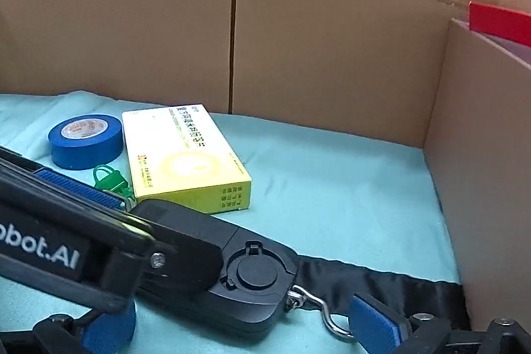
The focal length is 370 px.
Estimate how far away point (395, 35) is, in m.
0.250
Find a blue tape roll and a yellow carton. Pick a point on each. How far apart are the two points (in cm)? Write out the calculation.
Blue tape roll: pixel (85, 141), depth ~ 24.2 cm
Yellow carton: pixel (182, 159), depth ~ 22.6 cm
Offset across the image ~ 7.6 cm
Depth offset = 24.2 - 22.6 = 1.6 cm
Distance = sqrt(offset across the image**2 + depth offset**2) = sqrt(7.6**2 + 1.6**2) = 7.8 cm
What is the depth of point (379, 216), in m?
0.223
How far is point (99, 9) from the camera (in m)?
0.286
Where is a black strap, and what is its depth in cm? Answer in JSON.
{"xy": [334, 281], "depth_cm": 17.8}
